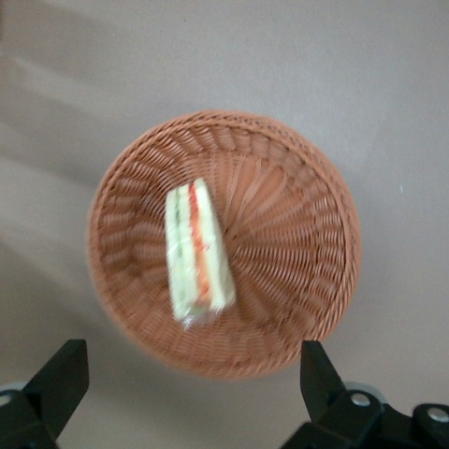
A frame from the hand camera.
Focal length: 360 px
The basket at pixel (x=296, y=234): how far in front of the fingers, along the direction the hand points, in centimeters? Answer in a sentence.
The forward offset of the basket at pixel (x=296, y=234) from the gripper's fingertips along the gripper's axis is 25.2 centimeters.
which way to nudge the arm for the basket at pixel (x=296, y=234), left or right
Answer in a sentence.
For alignment with the basket at pixel (x=296, y=234), the direction of travel is right.
